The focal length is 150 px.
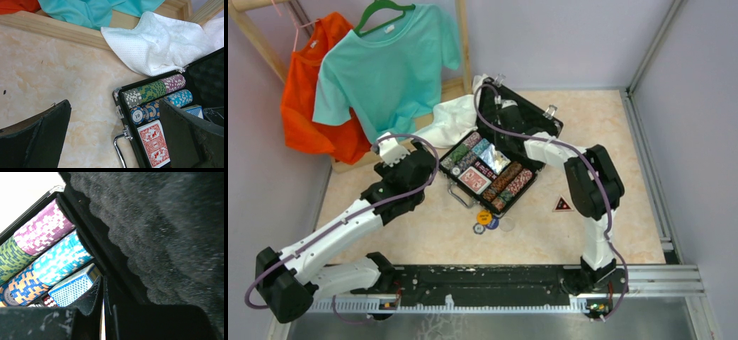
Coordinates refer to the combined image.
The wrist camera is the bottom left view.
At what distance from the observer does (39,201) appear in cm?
18.0

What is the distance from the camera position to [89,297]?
88mm

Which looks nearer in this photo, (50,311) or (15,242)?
(50,311)

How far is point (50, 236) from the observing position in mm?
173

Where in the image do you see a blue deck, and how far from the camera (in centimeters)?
(72,289), 15.7 centimeters

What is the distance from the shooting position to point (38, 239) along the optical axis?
17.2cm

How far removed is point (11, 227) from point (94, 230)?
11.2 cm

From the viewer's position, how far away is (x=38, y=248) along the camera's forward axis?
180mm

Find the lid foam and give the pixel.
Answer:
(177, 225)

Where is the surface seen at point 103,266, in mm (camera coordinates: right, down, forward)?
(-9, 12, 163)

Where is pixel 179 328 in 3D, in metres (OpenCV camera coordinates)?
(0.014, 0.015, 0.031)

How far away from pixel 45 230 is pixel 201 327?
17.1 cm

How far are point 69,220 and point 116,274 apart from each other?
0.262 feet

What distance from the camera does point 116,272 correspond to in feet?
0.54

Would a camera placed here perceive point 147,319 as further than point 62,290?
No

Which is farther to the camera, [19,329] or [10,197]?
[10,197]

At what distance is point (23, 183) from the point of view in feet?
0.57

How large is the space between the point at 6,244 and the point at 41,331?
0.19 metres

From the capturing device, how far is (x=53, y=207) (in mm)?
162
